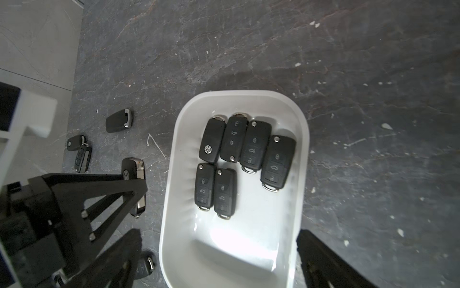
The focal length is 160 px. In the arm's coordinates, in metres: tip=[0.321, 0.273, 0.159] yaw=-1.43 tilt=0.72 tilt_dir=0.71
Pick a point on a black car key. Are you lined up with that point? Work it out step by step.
Black car key: at (281, 144)
Spot straight below the gripper: (265, 196)
Gap right in the image: about 0.025 m
Gap up in the image: about 0.064 m
Image right, in the arm's axes = (cos(yaw), sin(yaw)) = (cos(-1.43), sin(-1.43)) = (0.140, -0.990)
Image up, in the arm's axes = (-sin(yaw), cos(yaw)) = (0.990, 0.140)
Move = gap right * image right + gap up * image up = 0.025 * (0.140, -0.990) + 0.064 * (0.990, 0.140) = (0.067, -0.016) m
New position = tip + move = (0.321, 0.273) + (0.067, -0.016) = (0.388, 0.257) m
Length of the move = sqrt(0.067^2 + (-0.016)^2) = 0.069 m
Lined up (within 0.02 m)? 0.069 >= 0.02, so no
